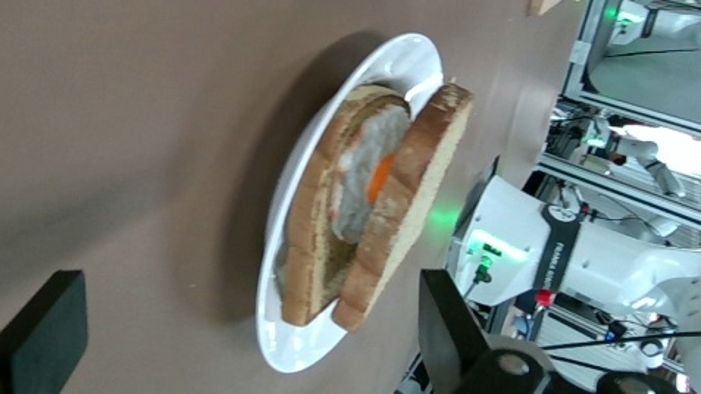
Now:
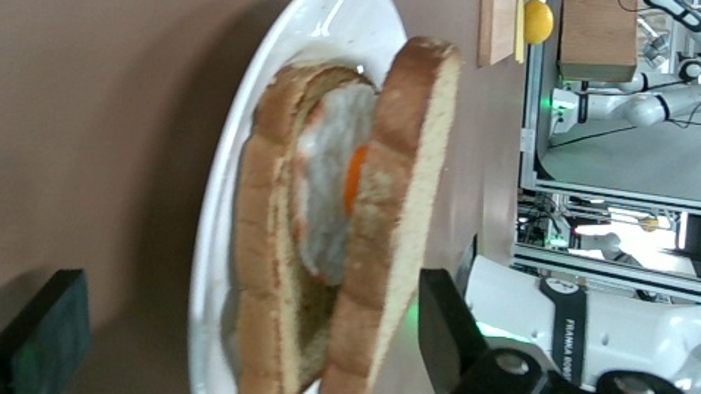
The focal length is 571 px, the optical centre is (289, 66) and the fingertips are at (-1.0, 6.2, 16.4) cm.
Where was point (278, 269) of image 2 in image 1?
[315, 239]
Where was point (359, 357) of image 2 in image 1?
[360, 301]
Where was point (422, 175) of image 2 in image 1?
[423, 194]
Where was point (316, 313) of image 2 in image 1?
[338, 261]
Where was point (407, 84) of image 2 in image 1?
[419, 144]
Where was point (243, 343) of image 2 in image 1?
[288, 280]
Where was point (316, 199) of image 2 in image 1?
[347, 195]
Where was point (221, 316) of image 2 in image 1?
[275, 262]
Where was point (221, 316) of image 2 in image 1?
[276, 261]
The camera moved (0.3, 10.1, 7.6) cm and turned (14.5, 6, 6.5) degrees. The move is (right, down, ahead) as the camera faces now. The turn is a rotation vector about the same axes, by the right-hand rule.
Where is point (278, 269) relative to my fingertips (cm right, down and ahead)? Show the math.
In image 1: (315, 239)
Lens distortion: small
Corrected for the turn = (315, 239) rotated by (-14.5, -6, -6.5) degrees = (285, 412)
Parallax in y = 412 − 269 = 143 px
Pixels from centre = 412 − 66 = 346 px
Depth = (focal length × move down − pixels from centre × move ahead) ÷ parallax = (571 × 10.1 − 346 × 7.6) ÷ 143 = (5767.1 − 2629.6) ÷ 143 = 3137.5 ÷ 143 = 21.9 cm
Right of the camera = (x − centre x) × depth ÷ focal length = (278 − 289) × 21.9 ÷ 571 = -0.4 cm
Down from the camera = (y − centre y) × depth ÷ focal length = (269 − 66) × 21.9 ÷ 571 = 7.8 cm
From the fingertips = (right, down, depth) − fingertips = (-0.4, 7.8, 21.9) − (-1.0, 6.2, 16.4) = (0.6, 1.6, 5.5) cm
Between the fingers? no
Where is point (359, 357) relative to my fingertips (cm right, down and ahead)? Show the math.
In image 1: (360, 301)
Lens distortion: small
Corrected for the turn = (360, 301) rotated by (-14.5, -6, -6.5) degrees = (345, 482)
Parallax in y = 482 − 357 = 125 px
Pixels from centre = 482 − 66 = 416 px
Depth = (focal length × move down − pixels from centre × move ahead) ÷ parallax = (571 × 10.1 − 416 × 7.6) ÷ 125 = (5767.1 − 3161.6) ÷ 125 = 2605.5 ÷ 125 = 20.8 cm
Right of the camera = (x − centre x) × depth ÷ focal length = (359 − 289) × 20.8 ÷ 571 = 2.5 cm
Down from the camera = (y − centre y) × depth ÷ focal length = (357 − 66) × 20.8 ÷ 571 = 10.6 cm
From the fingertips = (right, down, depth) − fingertips = (2.5, 10.6, 20.8) − (-1.0, 6.2, 16.4) = (3.5, 4.4, 4.4) cm
Between the fingers? no
